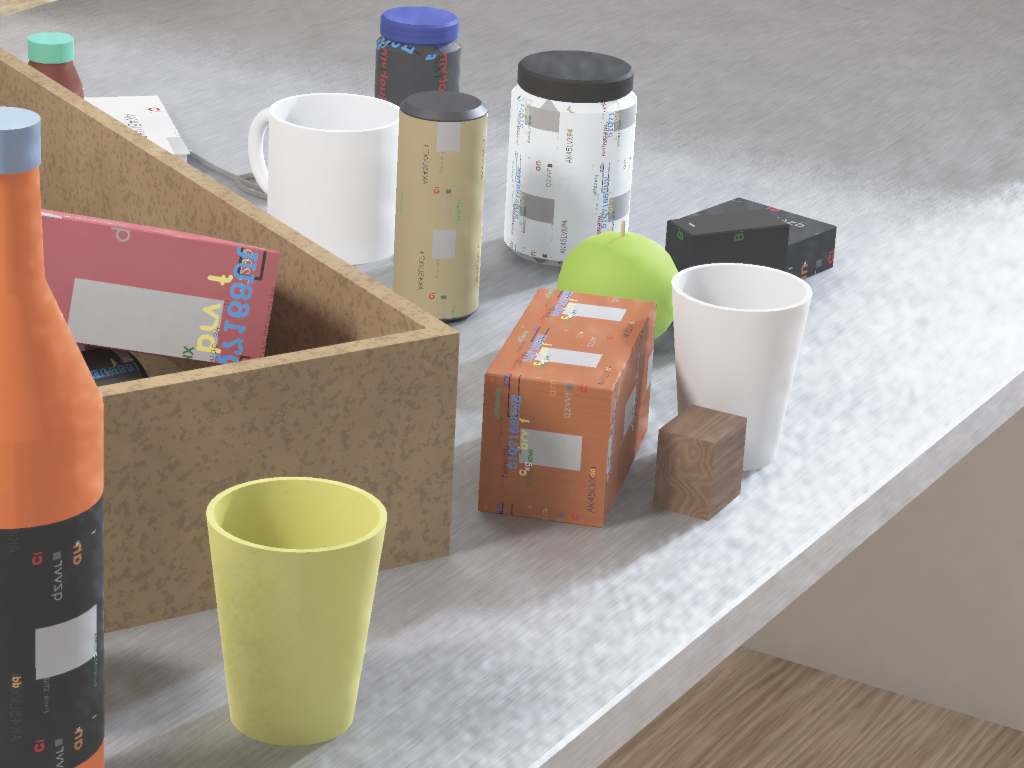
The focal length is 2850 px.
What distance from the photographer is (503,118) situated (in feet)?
7.030

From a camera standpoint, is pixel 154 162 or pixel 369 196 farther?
pixel 369 196

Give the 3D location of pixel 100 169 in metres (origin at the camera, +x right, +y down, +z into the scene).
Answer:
(-0.243, -0.127, 1.685)

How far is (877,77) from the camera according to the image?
230.4 centimetres

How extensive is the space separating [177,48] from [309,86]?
14.3 centimetres

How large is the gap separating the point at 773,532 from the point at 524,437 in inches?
5.48

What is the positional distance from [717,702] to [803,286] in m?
1.404

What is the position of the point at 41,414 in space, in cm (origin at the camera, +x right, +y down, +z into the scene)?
(-17.7, 1.2, 107.4)

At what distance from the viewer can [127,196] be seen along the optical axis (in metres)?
1.659

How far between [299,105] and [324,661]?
0.702 meters

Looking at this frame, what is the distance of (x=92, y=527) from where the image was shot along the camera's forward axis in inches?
43.67

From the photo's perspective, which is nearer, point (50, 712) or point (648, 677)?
point (50, 712)

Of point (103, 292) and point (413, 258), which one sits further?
point (413, 258)

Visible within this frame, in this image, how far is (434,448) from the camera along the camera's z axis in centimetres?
140.1

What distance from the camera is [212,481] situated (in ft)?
4.382

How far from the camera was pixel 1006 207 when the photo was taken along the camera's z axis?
2004 millimetres

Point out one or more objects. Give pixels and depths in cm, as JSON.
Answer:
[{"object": "mug", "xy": [331, 170], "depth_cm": 179.7}, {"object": "cup", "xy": [739, 346], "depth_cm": 151.0}]

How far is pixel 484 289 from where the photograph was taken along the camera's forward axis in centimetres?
179.3
